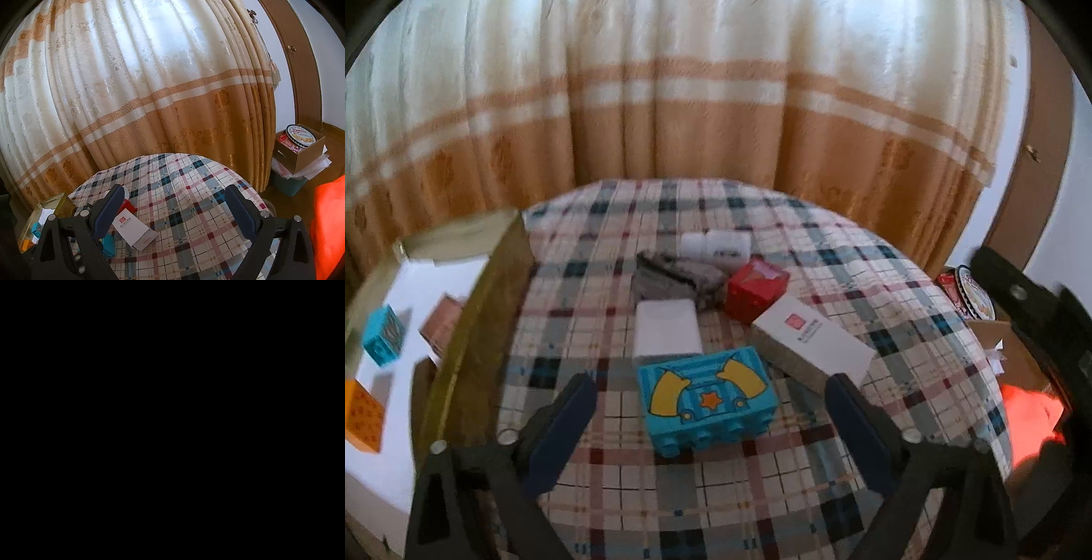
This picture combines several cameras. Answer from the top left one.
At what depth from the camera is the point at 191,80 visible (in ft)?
1.539

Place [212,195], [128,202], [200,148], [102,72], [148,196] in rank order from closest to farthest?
[212,195] < [128,202] < [148,196] < [102,72] < [200,148]

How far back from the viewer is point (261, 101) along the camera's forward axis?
0.487 metres

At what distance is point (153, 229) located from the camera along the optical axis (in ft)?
0.591

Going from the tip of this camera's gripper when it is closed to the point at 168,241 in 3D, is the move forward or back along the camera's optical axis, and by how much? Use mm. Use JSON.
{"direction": "forward", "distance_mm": 25}

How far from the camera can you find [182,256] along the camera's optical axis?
0.412 ft

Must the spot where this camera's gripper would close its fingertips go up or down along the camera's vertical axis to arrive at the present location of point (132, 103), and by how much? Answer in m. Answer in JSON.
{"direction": "up", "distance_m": 0.180}

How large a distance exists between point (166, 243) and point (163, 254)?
20 mm

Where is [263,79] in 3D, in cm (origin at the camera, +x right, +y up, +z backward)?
(39.9, 30.8, -43.2)

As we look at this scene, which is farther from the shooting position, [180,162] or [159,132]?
[159,132]

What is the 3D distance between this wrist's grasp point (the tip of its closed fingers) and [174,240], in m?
0.095

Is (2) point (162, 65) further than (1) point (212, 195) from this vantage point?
Yes

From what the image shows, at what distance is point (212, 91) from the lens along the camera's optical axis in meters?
0.530

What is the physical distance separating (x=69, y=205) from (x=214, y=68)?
740mm

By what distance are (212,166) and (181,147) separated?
10.25 inches

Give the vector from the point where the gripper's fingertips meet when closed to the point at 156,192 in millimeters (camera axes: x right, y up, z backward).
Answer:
(-39, -55, -136)

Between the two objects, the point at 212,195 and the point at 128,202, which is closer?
the point at 212,195

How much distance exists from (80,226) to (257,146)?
682 millimetres

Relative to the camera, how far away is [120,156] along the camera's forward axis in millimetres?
474

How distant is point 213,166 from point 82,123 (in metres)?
0.489

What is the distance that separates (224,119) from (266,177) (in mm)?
455

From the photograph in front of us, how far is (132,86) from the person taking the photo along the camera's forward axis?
381 millimetres

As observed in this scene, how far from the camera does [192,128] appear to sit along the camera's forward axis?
573 millimetres

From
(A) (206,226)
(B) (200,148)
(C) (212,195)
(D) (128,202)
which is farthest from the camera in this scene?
(B) (200,148)

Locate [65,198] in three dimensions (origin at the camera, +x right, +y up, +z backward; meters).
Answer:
(-0.300, -0.137, -0.252)

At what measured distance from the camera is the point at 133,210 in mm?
231

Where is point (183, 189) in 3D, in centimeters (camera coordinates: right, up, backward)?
(1.7, -7.7, -23.6)
